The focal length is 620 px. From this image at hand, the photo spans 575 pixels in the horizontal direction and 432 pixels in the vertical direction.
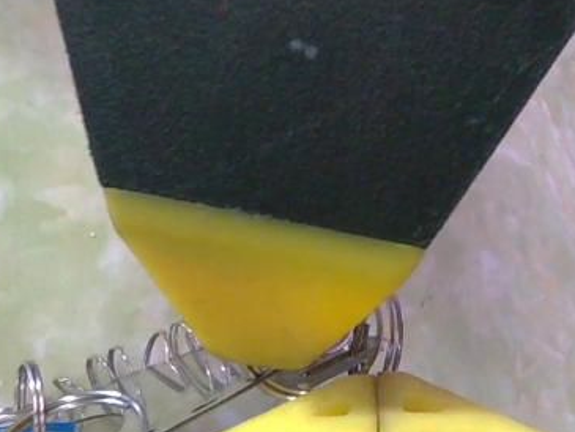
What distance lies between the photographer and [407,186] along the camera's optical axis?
0.209 feet

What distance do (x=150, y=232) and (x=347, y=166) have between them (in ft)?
0.075

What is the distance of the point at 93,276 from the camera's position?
0.270 m

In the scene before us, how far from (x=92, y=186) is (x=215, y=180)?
0.227m

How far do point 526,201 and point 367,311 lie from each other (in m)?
0.407

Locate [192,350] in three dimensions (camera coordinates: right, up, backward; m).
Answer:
(-0.040, -0.058, -0.281)

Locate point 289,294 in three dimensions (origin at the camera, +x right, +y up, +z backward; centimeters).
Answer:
(0.0, -0.9, -7.3)

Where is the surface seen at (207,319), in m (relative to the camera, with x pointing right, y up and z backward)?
(-0.010, -0.013, -0.083)

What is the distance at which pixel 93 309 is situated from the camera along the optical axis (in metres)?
0.266

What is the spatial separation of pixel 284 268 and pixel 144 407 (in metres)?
0.216

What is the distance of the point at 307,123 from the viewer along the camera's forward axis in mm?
63

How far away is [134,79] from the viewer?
64 mm

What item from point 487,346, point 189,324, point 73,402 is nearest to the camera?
point 189,324

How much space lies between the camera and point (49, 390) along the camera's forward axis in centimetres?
25.0

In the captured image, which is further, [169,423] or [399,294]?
[399,294]

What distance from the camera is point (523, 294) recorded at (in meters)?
0.409

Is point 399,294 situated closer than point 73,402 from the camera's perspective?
No

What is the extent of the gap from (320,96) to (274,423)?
41mm

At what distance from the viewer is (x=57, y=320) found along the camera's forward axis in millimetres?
259

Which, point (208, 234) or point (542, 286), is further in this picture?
point (542, 286)

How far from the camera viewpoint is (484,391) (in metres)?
0.365

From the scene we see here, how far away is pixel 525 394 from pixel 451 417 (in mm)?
344

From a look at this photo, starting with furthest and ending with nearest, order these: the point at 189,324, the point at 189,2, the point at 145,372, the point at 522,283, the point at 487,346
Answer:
the point at 522,283 > the point at 487,346 > the point at 145,372 > the point at 189,324 > the point at 189,2
